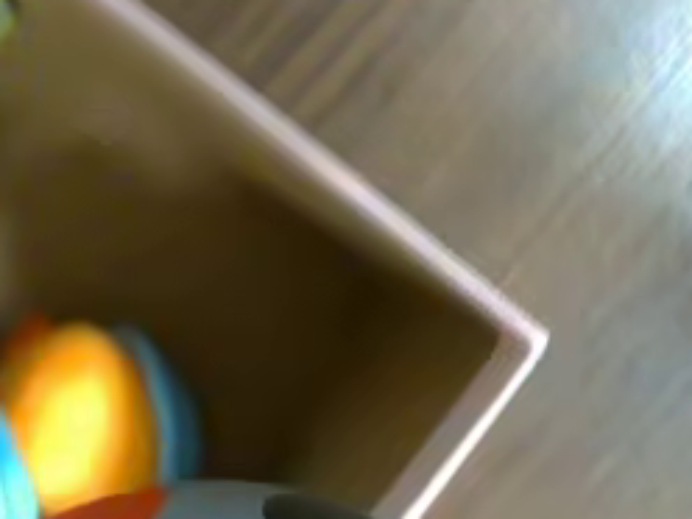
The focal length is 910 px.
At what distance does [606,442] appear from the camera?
0.914ft

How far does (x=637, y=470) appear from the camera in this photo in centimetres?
28.1

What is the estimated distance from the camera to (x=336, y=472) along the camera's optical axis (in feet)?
0.654

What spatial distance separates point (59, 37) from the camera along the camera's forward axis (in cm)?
23.8

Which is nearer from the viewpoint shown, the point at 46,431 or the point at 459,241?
the point at 46,431

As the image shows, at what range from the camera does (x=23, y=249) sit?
23.9 centimetres

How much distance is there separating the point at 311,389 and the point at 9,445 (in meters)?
0.092

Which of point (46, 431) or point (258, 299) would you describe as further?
point (258, 299)

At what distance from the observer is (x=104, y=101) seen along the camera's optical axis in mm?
241

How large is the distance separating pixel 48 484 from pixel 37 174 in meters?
0.089

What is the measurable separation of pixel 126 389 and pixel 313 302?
0.070 m

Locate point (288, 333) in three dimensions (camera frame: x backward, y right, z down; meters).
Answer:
(-0.253, -0.017, 0.021)

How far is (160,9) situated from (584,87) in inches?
4.75

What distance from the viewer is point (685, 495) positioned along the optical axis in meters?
0.285

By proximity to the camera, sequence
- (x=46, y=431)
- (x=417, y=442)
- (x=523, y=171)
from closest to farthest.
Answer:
(x=417, y=442), (x=46, y=431), (x=523, y=171)

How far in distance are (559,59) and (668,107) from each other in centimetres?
3.5

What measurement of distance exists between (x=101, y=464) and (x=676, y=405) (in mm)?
175

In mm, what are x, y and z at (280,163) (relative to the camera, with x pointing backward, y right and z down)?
(-181, -14, -19)

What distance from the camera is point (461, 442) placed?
0.159 meters

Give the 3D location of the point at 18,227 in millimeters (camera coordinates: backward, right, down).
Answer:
(-238, -89, -9)

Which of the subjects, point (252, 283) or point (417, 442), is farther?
point (252, 283)

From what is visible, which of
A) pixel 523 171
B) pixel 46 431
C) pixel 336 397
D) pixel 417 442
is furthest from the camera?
pixel 523 171

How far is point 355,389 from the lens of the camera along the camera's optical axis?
0.769 feet
